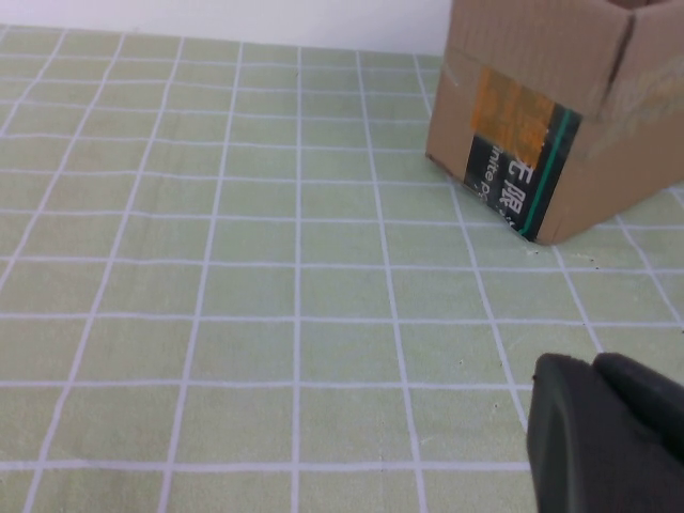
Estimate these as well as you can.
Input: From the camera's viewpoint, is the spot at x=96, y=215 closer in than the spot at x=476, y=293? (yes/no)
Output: no
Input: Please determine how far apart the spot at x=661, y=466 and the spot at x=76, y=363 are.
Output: 0.300 m
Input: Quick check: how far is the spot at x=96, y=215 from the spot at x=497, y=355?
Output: 0.262 m
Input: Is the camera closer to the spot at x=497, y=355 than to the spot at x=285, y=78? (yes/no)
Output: yes
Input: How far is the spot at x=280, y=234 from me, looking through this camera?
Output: 0.400 m
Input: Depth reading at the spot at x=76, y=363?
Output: 0.322 m
